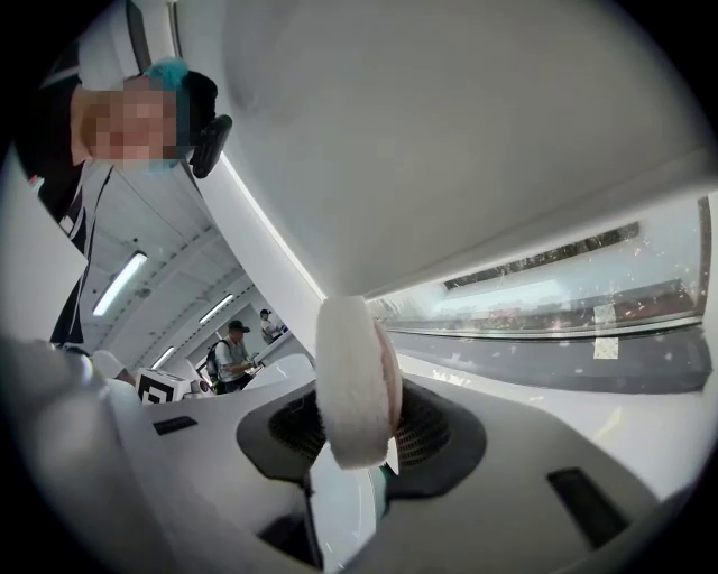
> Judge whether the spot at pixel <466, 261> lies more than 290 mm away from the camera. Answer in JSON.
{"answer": false}
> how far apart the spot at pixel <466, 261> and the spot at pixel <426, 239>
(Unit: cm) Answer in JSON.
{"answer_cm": 3.9}
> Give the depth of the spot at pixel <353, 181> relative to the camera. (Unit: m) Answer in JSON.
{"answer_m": 0.162}
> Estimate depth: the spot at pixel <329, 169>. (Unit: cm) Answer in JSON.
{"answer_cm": 17.6}
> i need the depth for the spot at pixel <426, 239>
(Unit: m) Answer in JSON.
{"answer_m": 0.142}
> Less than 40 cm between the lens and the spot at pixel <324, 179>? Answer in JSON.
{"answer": true}
